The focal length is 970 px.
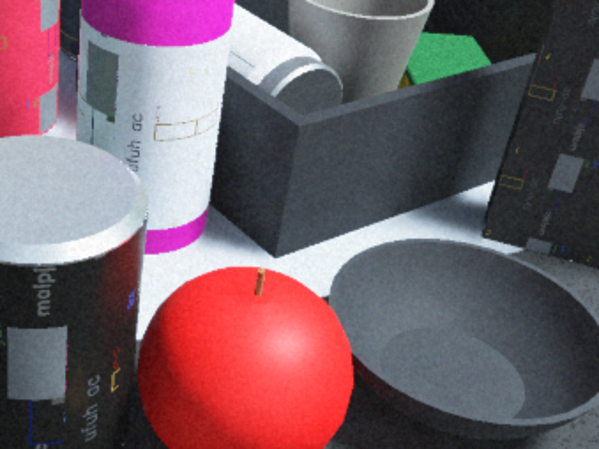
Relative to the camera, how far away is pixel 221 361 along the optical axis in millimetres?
324

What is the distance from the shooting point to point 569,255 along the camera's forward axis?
0.525 metres

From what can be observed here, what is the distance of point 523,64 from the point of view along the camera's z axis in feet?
1.774

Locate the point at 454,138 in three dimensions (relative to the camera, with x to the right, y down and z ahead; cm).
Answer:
(8.1, -4.5, 53.5)

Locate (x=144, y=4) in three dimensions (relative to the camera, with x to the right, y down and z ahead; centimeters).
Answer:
(-6.4, -9.1, 40.0)

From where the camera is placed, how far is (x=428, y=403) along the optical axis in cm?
36.9

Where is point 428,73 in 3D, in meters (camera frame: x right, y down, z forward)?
(0.079, -0.094, 0.628)

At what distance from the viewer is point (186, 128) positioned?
1.440 feet

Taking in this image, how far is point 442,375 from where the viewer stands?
0.430m

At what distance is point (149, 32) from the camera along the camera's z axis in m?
0.407

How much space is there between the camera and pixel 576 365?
42.6 centimetres

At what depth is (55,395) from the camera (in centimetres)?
31.4
